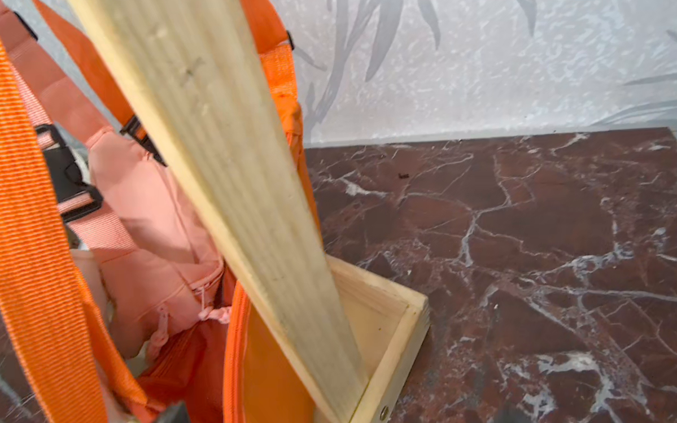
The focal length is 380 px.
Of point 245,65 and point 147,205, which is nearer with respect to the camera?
point 245,65

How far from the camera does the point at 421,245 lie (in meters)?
0.491

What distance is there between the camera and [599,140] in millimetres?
538

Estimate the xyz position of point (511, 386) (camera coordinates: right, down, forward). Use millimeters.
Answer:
(165, 155, 366)

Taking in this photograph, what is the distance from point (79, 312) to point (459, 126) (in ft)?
1.948

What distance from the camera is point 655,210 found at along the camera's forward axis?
451 millimetres

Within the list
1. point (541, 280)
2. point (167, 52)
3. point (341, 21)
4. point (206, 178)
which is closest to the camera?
point (167, 52)

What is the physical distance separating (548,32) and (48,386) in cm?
61.5

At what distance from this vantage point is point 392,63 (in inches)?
23.11

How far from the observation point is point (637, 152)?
20.18 inches

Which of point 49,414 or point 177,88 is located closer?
point 177,88

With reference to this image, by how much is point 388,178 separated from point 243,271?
0.433 m

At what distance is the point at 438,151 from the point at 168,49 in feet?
1.731

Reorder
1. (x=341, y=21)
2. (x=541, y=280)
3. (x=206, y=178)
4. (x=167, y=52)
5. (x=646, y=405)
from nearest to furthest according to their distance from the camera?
(x=167, y=52) < (x=206, y=178) < (x=646, y=405) < (x=541, y=280) < (x=341, y=21)

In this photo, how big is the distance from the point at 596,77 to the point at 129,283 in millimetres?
639

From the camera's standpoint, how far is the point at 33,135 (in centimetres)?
14.4

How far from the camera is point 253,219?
6.49 inches

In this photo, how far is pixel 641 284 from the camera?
1.315 feet

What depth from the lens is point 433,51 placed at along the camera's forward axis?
563mm

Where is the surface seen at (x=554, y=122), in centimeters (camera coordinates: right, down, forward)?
(33.9, -13.1, 60.0)

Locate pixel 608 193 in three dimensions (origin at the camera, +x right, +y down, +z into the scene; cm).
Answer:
(34.0, -2.1, 48.1)

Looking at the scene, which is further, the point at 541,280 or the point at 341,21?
the point at 341,21

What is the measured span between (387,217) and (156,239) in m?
0.295
